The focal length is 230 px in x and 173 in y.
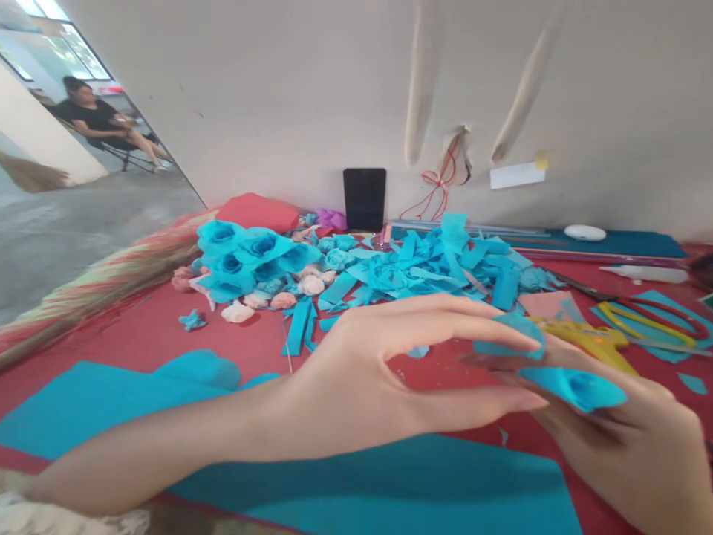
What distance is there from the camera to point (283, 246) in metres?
0.313

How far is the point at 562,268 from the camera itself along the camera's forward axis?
377 millimetres

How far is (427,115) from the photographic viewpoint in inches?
12.59

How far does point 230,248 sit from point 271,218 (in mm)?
129

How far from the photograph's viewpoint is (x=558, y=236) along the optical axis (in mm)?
433

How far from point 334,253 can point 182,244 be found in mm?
290

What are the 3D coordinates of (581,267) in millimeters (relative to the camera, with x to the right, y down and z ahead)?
(379, 0, 376)

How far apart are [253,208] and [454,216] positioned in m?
0.336

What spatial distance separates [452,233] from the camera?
36.1 centimetres

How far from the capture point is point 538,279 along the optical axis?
0.345 m

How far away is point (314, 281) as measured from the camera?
346 mm

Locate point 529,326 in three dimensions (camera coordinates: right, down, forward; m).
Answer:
(0.072, 0.032, 0.094)

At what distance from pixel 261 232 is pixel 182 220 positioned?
296mm

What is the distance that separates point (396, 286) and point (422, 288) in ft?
0.124

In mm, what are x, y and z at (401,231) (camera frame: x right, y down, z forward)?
(88, -92, 450)

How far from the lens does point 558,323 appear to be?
10.96 inches

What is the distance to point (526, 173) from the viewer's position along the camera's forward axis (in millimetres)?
354

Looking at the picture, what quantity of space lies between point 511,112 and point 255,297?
478mm
